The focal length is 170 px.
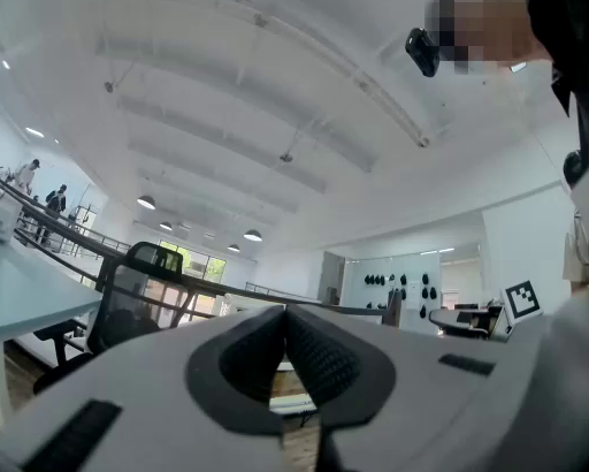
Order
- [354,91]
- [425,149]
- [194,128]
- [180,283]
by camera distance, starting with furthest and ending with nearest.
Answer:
[194,128] > [425,149] > [354,91] > [180,283]

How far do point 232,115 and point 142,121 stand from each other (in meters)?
2.234

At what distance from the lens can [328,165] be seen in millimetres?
3473

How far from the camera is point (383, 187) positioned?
287.2cm

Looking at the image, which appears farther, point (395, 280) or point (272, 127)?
point (395, 280)

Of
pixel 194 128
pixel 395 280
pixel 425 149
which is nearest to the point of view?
pixel 425 149

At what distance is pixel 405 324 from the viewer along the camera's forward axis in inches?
136.15

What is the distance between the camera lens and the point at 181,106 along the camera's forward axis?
2323 millimetres

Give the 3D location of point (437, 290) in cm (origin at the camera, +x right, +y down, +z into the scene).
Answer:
(310.4, 122.8, 315.5)

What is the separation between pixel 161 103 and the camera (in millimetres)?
2196

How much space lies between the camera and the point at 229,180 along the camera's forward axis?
4.137 meters

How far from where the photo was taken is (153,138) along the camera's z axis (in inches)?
116.75

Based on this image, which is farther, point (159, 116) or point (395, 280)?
point (395, 280)

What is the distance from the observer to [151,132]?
2.802 m

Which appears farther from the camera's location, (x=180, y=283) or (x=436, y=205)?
(x=436, y=205)

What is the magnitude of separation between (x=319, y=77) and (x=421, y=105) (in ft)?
4.662

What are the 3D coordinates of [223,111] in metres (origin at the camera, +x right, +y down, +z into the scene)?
(-1.235, -2.207, 2.466)

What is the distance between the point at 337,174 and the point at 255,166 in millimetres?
1873

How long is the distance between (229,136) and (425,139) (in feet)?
11.574

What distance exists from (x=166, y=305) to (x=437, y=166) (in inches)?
133.25

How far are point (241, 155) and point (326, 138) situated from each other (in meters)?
1.876

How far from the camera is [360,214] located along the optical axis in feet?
10.388

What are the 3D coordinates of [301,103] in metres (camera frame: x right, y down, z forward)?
(0.145, -2.049, 2.244)
